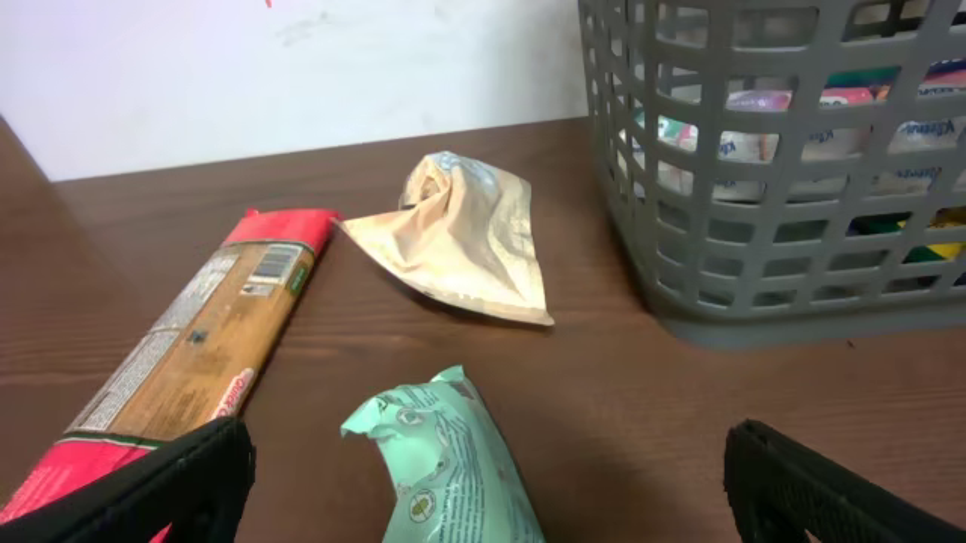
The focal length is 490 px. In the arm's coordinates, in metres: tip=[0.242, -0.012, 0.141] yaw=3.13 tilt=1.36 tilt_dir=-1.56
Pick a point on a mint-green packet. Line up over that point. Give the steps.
Mint-green packet: pixel (455, 468)
Going straight down, the gripper lands: below the picture
Gap right in the picture: about -0.024 m
Gap up in the picture: about 0.058 m
Picture right, in the arm's axes = (cos(yaw), sin(yaw)) = (cos(3.13), sin(3.13)) = (-1.000, 0.012)
Picture up, in the arm's axes = (-sin(yaw), cos(yaw)) = (-0.012, -1.000)
Move = gap right * picture right + gap up * picture up = -0.024 * (-1.000, 0.012) + 0.058 * (-0.012, -1.000) = (0.023, -0.058) m
New position = tip + move = (0.242, -0.012) + (0.023, -0.058) = (0.265, -0.070) m
Length of the move = sqrt(0.023^2 + (-0.058)^2) = 0.062 m
Lined up before moving (within 0.02 m)? 0.062 >= 0.02, so no
